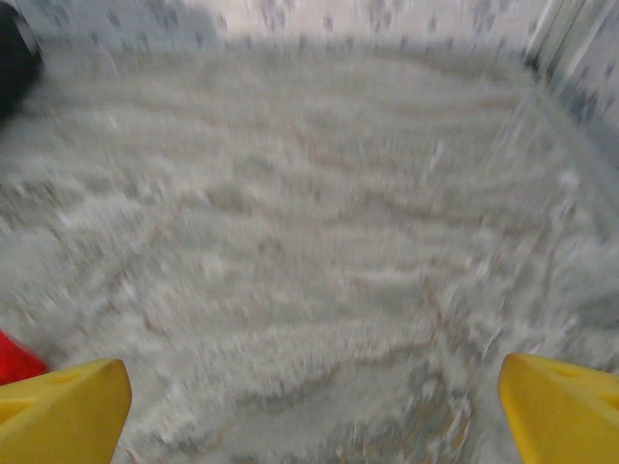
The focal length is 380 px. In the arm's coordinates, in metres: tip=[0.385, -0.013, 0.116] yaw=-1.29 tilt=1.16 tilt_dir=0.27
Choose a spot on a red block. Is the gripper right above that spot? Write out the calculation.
Red block: at (20, 364)
Spot straight below the gripper: (310, 456)
Gap right in the image ≈ -0.130 m
Gap up in the image ≈ 0.032 m
Image right, in the arm's axes = (cos(yaw), sin(yaw)) = (cos(-1.29), sin(-1.29)) = (0.277, -0.961)
Image up, in the arm's axes = (-sin(yaw), cos(yaw)) = (0.961, 0.277)
Move = gap right × image right + gap up × image up = -0.130 × (0.277, -0.961) + 0.032 × (0.961, 0.277) = (-0.005, 0.134) m
Goal = tip + move = (0.385, -0.013) + (-0.005, 0.134) = (0.380, 0.121) m
Distance to move = √((-0.005)² + 0.134²) = 0.134 m
Lined up (within 0.02 m)? 0.134 ≥ 0.02, so no
